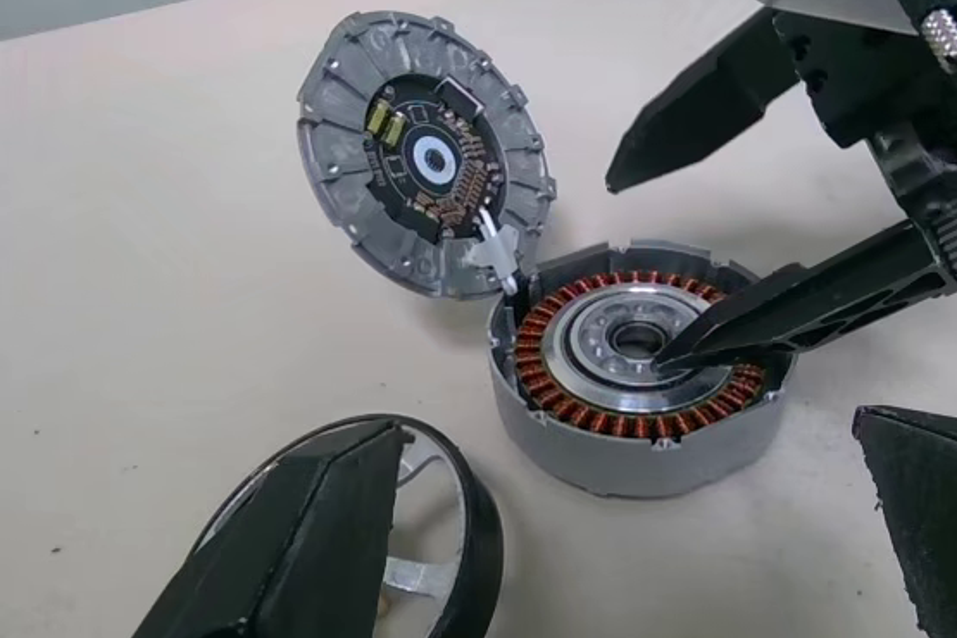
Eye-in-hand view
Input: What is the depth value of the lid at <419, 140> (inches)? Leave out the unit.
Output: 8.2
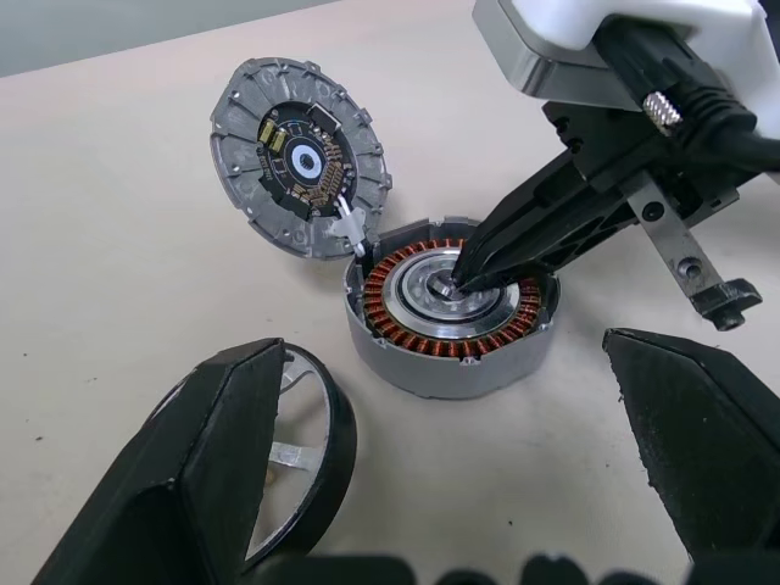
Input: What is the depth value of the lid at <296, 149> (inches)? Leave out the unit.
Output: 8.3
